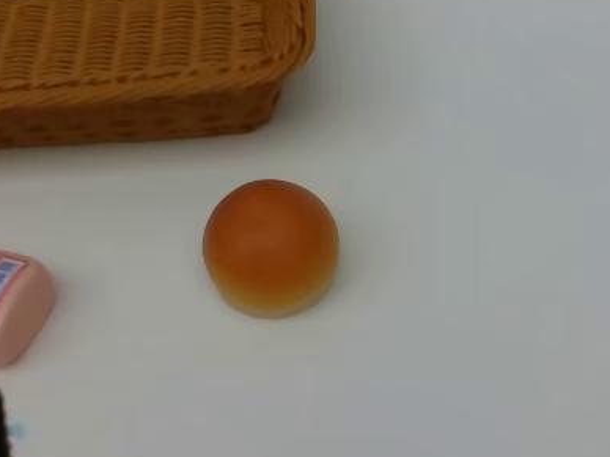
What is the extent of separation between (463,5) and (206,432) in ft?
1.11

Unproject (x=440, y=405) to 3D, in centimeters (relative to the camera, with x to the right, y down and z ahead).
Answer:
(6.0, 7.8, 42.5)

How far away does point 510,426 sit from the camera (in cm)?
41.8

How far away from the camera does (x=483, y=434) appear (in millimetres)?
416

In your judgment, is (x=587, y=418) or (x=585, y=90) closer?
(x=587, y=418)

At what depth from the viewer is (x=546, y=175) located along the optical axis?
51.3 centimetres

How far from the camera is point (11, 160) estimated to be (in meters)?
0.54

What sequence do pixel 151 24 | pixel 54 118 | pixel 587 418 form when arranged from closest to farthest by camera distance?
1. pixel 587 418
2. pixel 54 118
3. pixel 151 24

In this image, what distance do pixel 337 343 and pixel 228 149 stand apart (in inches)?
5.67

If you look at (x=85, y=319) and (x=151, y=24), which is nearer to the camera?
(x=85, y=319)

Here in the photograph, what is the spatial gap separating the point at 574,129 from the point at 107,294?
272 millimetres

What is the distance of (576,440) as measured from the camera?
0.41m

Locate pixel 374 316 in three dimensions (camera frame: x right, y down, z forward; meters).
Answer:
(0.034, 0.042, 0.458)

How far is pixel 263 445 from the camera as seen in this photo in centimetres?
41.7

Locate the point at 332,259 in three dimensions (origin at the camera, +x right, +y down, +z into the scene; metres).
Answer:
(0.013, 0.015, 0.446)

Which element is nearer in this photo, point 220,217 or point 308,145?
point 220,217

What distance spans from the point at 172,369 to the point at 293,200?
97 millimetres

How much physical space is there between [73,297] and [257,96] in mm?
142

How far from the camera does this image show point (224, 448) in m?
0.42

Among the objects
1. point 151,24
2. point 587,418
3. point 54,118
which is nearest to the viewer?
point 587,418

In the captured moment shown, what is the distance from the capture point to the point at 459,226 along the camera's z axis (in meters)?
0.49

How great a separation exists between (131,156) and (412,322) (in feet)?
0.63

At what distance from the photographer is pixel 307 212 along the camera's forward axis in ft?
1.44
